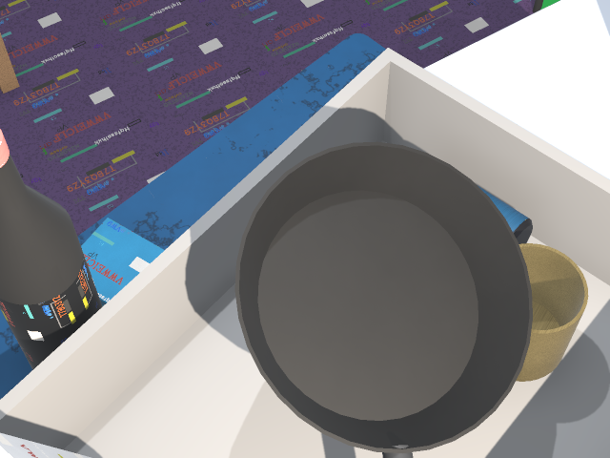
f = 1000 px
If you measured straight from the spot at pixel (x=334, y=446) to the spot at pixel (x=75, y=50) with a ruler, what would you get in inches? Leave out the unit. 62.8
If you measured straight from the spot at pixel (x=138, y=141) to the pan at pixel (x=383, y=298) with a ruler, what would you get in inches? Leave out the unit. 54.0
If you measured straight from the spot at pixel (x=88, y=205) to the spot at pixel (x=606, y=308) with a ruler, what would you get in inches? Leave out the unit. 51.0
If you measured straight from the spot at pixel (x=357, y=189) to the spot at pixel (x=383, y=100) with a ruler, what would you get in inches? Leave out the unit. 7.2
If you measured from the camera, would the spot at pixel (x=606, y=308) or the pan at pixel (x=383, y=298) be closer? pan at pixel (x=383, y=298)
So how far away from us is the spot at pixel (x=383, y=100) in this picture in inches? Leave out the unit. 38.1
